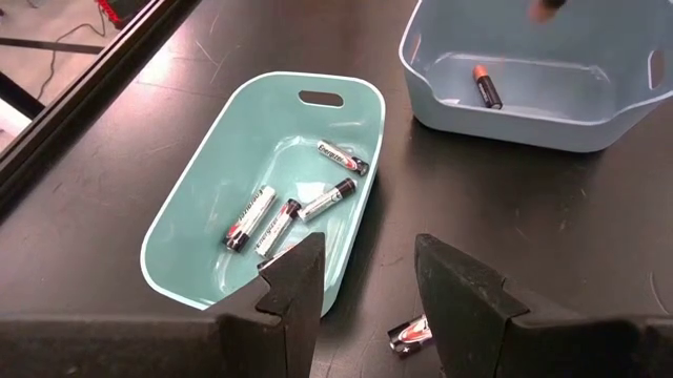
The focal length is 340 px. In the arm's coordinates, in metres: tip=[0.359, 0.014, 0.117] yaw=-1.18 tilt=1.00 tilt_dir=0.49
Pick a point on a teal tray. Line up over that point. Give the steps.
Teal tray: at (189, 261)
Where the gripper would land: (387, 331)
Gap right in the picture ~ -0.112 m
Gap up in the picture ~ 0.038 m
Picture right, in the arm's axes = (cos(yaw), sin(yaw)) = (cos(-1.18), sin(-1.18)) = (0.381, -0.925)
Picture up, in the arm's axes = (-sin(yaw), cos(yaw)) = (0.925, 0.381)
Move = gap right * picture right + gap up * picture up = -0.112 * (0.381, -0.925) + 0.038 * (0.925, 0.381) = (-0.008, 0.118) m
New position = tip + move = (0.359, 0.014) + (-0.008, 0.118) = (0.351, 0.132) m
Distance to move = sqrt((-0.008)**2 + 0.118**2) = 0.118 m
Lined up to begin with (within 0.02 m)? 0.118 >= 0.02, so no
